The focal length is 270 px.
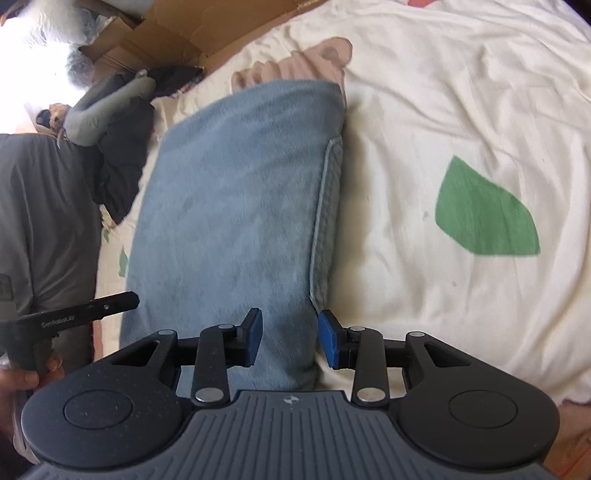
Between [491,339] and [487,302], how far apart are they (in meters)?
0.02

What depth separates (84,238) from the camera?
0.56m

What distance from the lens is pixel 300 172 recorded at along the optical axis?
7.15 inches

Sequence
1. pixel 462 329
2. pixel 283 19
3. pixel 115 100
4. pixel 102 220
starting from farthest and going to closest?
1. pixel 102 220
2. pixel 115 100
3. pixel 283 19
4. pixel 462 329

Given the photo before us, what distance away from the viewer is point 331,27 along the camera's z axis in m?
0.26

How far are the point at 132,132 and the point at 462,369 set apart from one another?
1.977 feet

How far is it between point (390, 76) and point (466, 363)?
0.757 feet

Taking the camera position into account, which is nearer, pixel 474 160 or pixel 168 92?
pixel 474 160

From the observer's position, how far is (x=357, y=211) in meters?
0.19

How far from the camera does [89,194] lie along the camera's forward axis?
0.55m

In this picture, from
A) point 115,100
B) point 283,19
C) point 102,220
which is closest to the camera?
point 283,19

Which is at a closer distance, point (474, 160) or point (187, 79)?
point (474, 160)

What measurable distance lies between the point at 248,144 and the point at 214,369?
0.18 meters

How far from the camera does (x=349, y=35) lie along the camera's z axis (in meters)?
0.24

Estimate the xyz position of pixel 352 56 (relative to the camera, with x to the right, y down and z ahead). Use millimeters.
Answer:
(60, -200, 225)

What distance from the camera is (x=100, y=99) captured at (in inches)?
20.18

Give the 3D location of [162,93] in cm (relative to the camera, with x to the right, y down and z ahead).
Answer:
(-30.0, -35.9, 49.7)

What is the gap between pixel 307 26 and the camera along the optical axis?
0.29 metres

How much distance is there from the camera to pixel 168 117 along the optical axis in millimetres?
457

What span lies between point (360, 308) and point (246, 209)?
105 millimetres

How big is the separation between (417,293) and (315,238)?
0.238ft

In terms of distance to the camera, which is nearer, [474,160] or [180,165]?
[474,160]

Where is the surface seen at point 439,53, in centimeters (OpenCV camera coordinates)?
(12.5, -17.2, 16.7)
